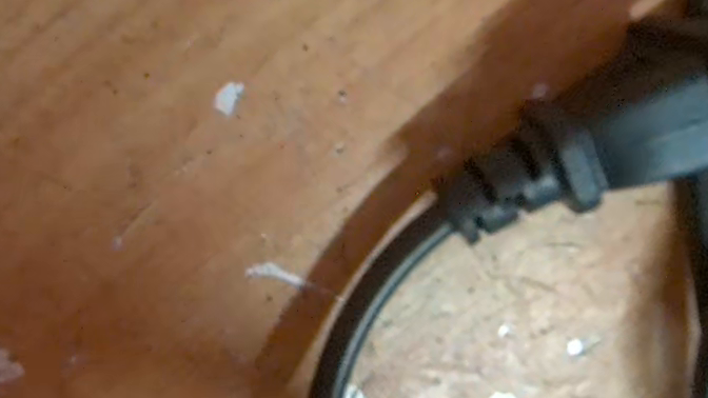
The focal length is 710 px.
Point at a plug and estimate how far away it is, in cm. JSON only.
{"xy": [672, 115], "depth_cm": 9.5}
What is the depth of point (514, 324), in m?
0.11
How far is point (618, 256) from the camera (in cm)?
11.2
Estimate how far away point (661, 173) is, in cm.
9.6
